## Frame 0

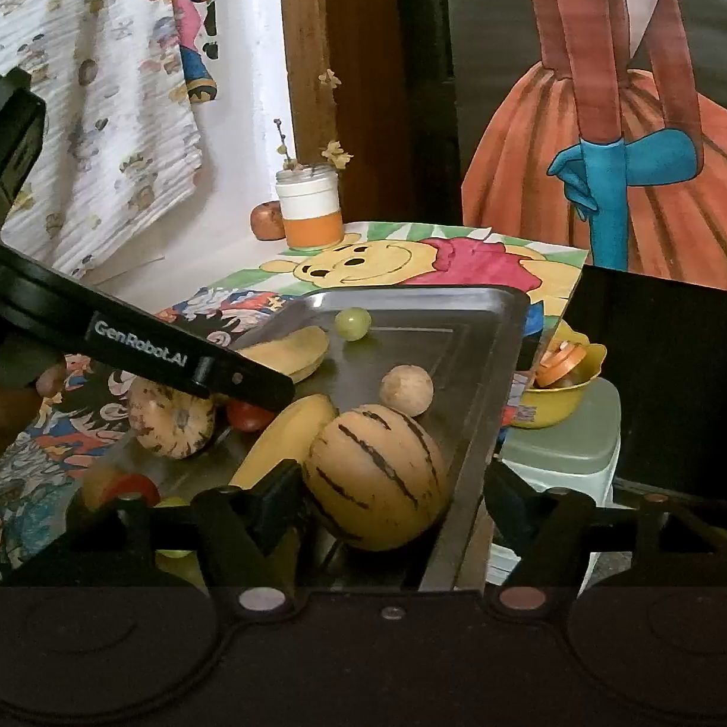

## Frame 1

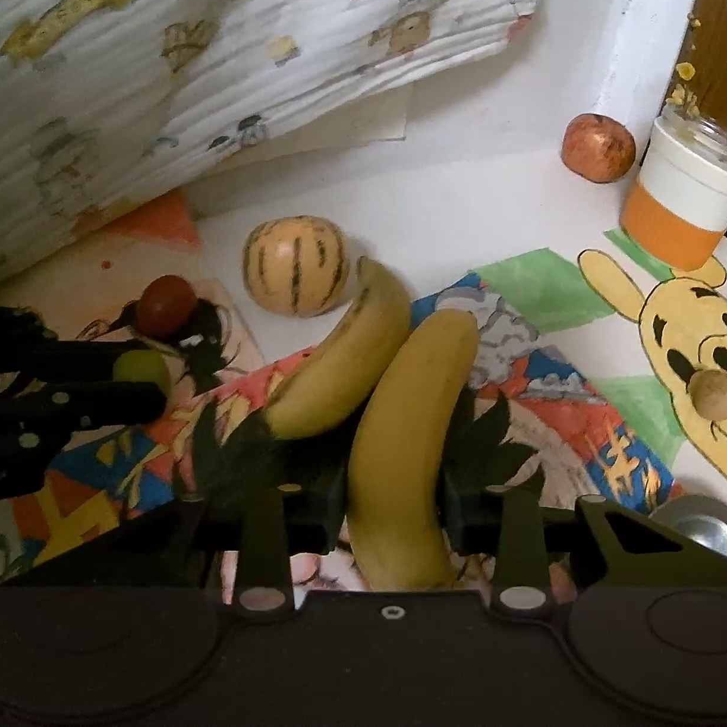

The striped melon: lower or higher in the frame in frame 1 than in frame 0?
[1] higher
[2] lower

[1] higher

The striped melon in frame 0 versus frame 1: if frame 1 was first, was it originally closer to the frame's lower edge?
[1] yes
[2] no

[2] no

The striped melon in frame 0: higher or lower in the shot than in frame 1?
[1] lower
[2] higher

[1] lower

